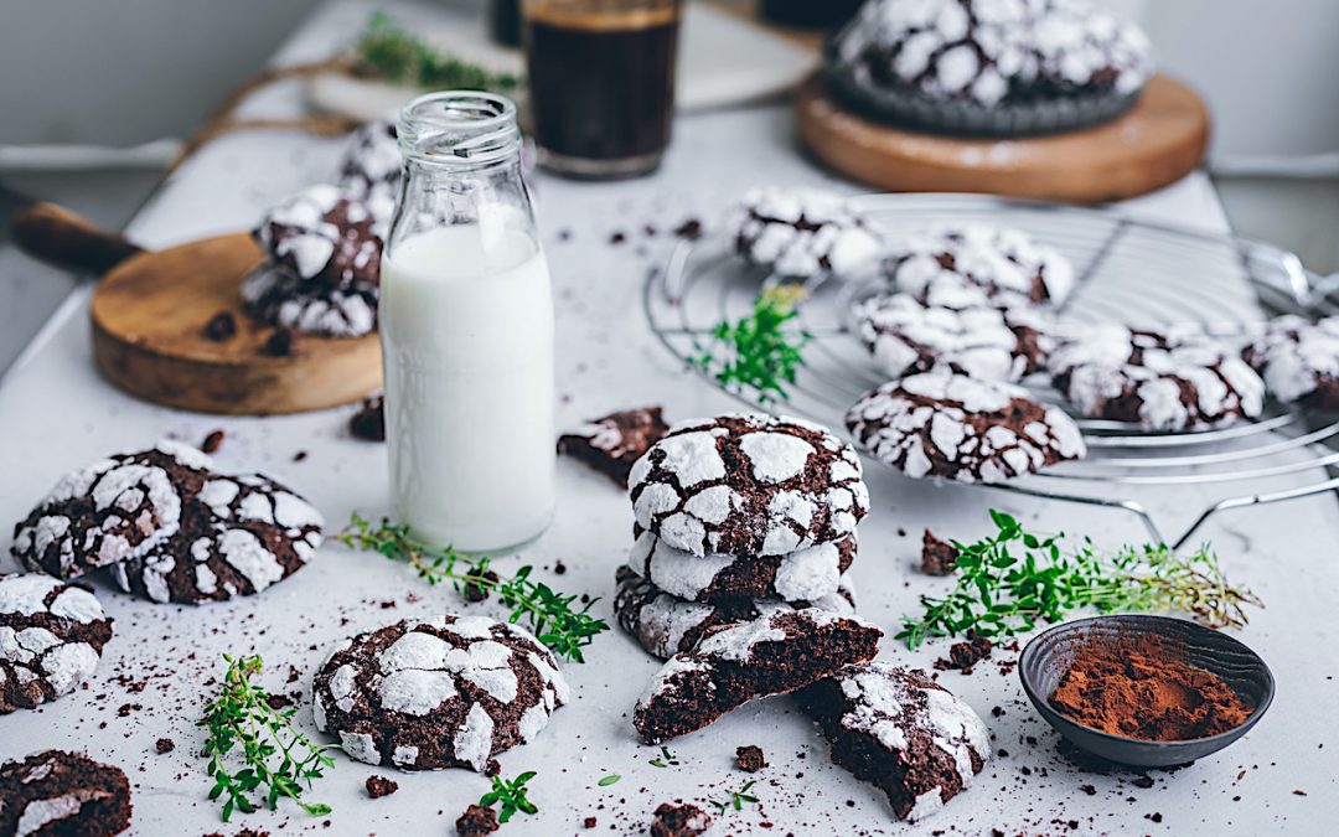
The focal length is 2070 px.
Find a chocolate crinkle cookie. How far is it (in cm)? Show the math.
Pixel: (438, 693)
Endpoints: (313, 702), (564, 683)
Size in the image = sqrt((564 - 313)**2 + (702 - 683)**2) = 252 px
True size ~ 7.0 cm
Distance from the camera = focal length * true size / size in the image = 2070 * 7.0 / 252 = 57.5 cm
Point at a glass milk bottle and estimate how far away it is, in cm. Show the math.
Pixel: (469, 332)
Endpoints: (456, 96), (477, 549)
Size in the image = sqrt((477 - 456)**2 + (549 - 96)**2) = 453 px
True size ~ 13.7 cm
Distance from the camera = focal length * true size / size in the image = 2070 * 13.7 / 453 = 62.6 cm
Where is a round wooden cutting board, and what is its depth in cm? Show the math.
Pixel: (1022, 160)
Endpoints: (801, 139), (1203, 151)
Size in the image = sqrt((1203 - 801)**2 + (151 - 139)**2) = 402 px
True size ~ 18.2 cm
Distance from the camera = focal length * true size / size in the image = 2070 * 18.2 / 402 = 93.7 cm
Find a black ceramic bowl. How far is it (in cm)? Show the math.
Pixel: (1198, 654)
Endpoints: (1020, 675), (1272, 691)
Size in the image = sqrt((1272 - 1020)**2 + (691 - 675)**2) = 253 px
True size ~ 7.1 cm
Distance from the camera = focal length * true size / size in the image = 2070 * 7.1 / 253 = 58.1 cm
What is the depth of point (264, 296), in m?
0.75
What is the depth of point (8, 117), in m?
1.26
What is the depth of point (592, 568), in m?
0.65
